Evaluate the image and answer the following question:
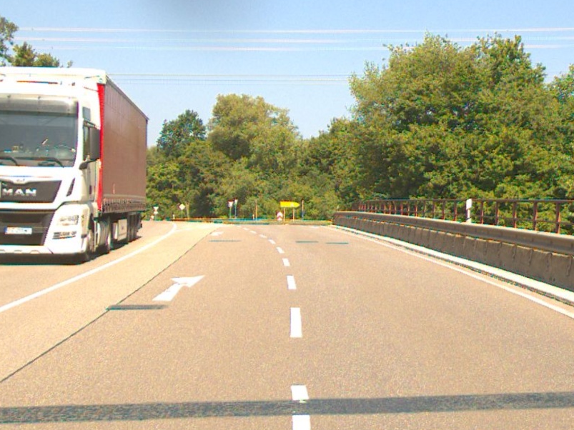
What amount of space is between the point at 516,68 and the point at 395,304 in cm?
5304

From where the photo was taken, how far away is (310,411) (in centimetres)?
801

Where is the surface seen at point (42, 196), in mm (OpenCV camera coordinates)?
(-5019, -380, 24492)

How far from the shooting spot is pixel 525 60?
220ft

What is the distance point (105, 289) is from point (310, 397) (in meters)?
9.73

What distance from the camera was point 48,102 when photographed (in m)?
24.7

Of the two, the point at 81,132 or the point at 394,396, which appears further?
the point at 81,132

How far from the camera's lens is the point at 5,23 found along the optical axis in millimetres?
62881

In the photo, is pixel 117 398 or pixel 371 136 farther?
pixel 371 136

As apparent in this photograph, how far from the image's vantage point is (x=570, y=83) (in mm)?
65863

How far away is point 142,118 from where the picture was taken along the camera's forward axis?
37868 mm

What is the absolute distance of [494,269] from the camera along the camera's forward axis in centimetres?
2171

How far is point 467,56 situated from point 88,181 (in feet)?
142

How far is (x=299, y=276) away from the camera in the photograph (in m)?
20.3

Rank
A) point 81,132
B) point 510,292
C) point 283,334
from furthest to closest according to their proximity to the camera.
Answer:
point 81,132, point 510,292, point 283,334

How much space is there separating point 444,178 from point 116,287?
43.6 meters

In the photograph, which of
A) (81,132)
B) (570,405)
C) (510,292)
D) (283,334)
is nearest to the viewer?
(570,405)

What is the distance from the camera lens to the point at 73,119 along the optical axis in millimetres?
24859

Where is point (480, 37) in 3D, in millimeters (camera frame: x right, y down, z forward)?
(11069, -9723, 65505)

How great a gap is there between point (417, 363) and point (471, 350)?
93 centimetres

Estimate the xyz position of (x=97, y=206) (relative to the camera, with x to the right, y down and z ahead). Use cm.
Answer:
(-416, -18, 2610)

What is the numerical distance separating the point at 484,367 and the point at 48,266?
49.7ft

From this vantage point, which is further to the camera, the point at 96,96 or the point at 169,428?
the point at 96,96
